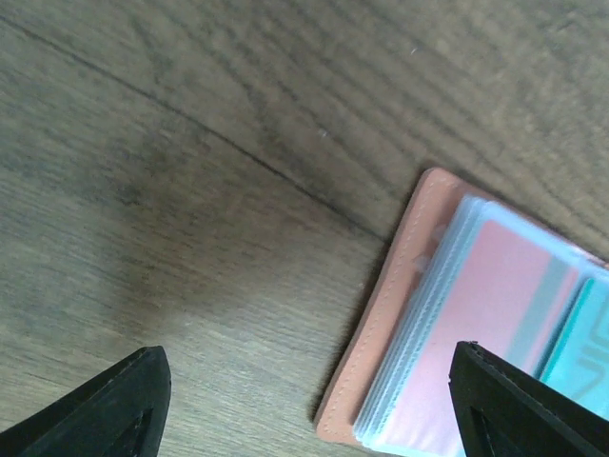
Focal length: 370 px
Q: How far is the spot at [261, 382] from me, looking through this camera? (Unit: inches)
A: 5.0 in
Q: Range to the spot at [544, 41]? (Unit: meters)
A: 0.138 m
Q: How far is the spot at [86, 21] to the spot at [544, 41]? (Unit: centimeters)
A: 15.3 cm
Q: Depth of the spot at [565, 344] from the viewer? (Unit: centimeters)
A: 15.5 cm
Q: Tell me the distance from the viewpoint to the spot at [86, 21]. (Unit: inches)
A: 3.8 in
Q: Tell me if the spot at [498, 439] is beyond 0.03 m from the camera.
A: yes
